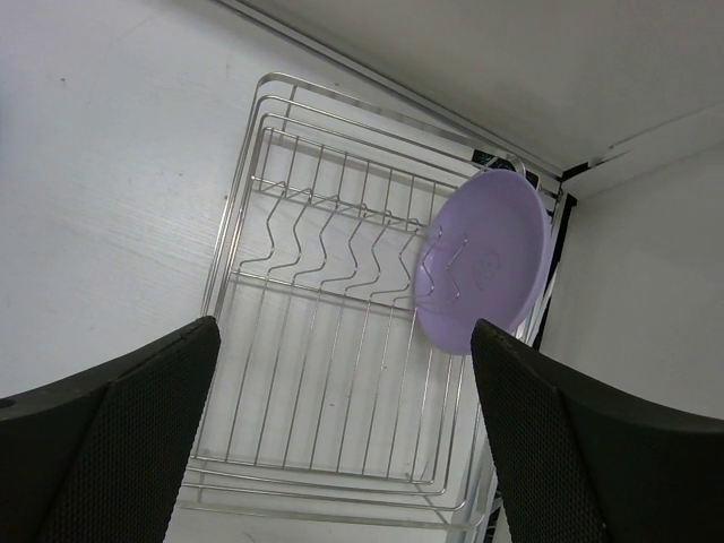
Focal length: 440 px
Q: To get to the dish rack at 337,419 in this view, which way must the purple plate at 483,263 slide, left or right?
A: left
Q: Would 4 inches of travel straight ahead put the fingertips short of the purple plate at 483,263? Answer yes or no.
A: yes
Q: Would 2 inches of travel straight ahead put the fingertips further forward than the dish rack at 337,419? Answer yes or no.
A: no
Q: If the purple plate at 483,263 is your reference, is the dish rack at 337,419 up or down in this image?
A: down
